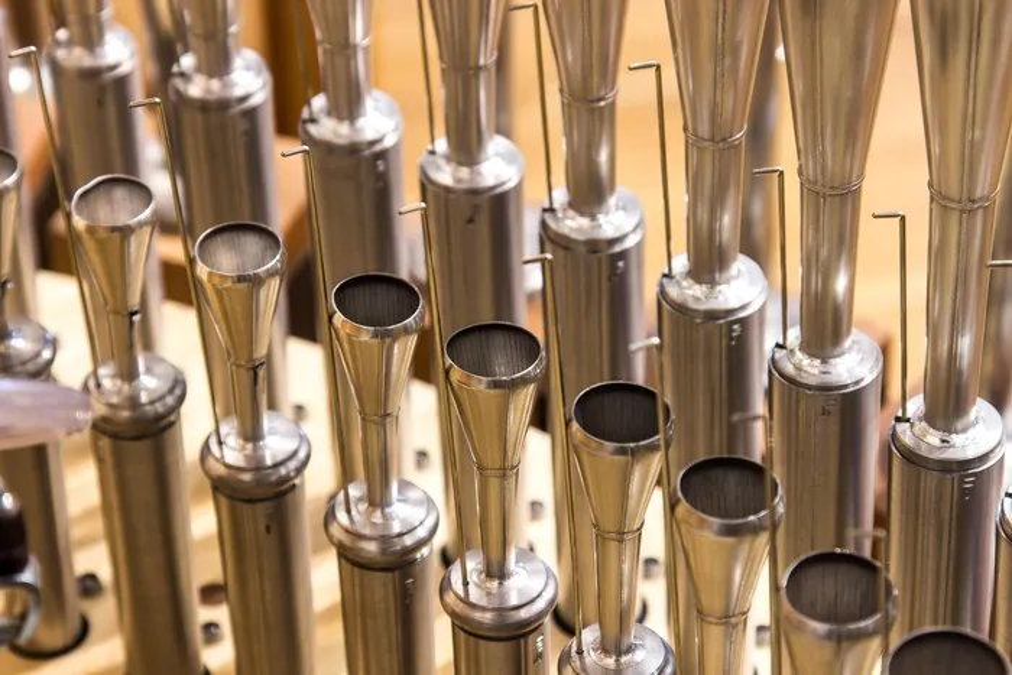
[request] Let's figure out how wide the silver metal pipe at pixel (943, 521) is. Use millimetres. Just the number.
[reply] 41
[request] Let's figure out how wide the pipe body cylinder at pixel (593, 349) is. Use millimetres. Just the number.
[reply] 35
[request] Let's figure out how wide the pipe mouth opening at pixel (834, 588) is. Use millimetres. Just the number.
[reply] 35
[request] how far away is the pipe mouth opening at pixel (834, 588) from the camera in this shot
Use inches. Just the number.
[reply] 44.6
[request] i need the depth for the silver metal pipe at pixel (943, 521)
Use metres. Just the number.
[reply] 1.247
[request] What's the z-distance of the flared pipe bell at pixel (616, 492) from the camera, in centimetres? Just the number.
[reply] 119.6
